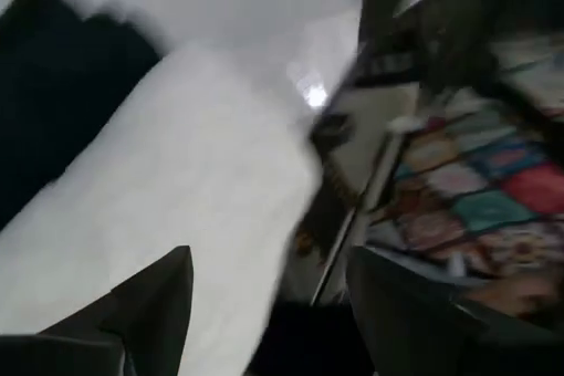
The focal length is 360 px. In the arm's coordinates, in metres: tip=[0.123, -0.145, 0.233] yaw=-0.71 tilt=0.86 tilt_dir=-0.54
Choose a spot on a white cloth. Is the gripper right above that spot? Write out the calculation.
White cloth: pixel (192, 176)
Where the gripper would land: (17, 186)
Offset right in the image ≈ 0.096 m
Offset up in the image ≈ 0.003 m
Image right, in the arm's axes = (cos(yaw), sin(yaw)) = (cos(-0.71), sin(-0.71)) = (0.758, -0.652)
Image up, in the arm's axes = (-sin(yaw), cos(yaw)) = (0.652, 0.758)
Move = offset right × image right + offset up × image up = 0.096 × (0.758, -0.652) + 0.003 × (0.652, 0.758) = (0.075, -0.060) m
New position = tip + move = (0.123, -0.145) + (0.075, -0.060) = (0.198, -0.205) m
Length of the move = √(0.075² + (-0.060)²) = 0.096 m
Lined up (within 0.02 m)? 0.096 ≥ 0.02, so no
